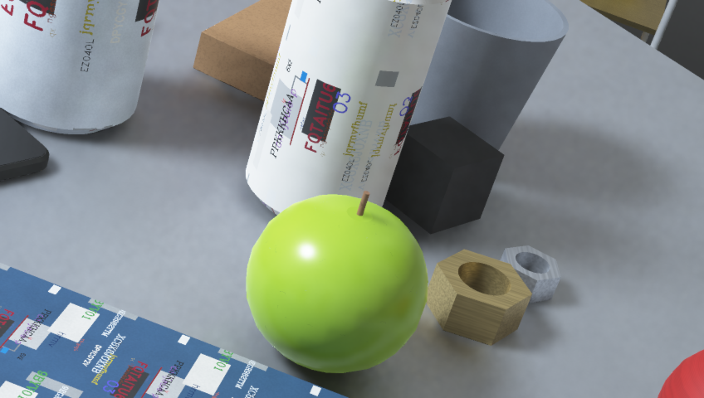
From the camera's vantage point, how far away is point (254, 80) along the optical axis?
0.74m

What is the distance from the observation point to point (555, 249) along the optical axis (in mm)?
696

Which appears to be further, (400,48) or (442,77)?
(442,77)

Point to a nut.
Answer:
[477,297]

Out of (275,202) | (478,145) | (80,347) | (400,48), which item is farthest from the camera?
(478,145)

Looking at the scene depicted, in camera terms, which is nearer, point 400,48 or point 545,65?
point 400,48

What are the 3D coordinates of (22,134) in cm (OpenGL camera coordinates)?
(-15.1, 2.9, -63.5)

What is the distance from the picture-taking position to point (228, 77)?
29.46 inches

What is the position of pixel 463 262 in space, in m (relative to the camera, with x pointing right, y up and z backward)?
(0.050, -0.028, -0.622)

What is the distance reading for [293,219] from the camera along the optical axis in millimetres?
538

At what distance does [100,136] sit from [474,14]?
221 mm

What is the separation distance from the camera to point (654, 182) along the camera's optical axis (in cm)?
79.3

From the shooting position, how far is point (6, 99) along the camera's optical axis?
2.134 ft

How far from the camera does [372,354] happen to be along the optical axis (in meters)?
0.54

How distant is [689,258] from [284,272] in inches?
11.23

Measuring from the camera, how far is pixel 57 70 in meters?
0.64

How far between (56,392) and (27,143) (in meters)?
0.17

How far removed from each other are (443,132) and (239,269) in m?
0.14
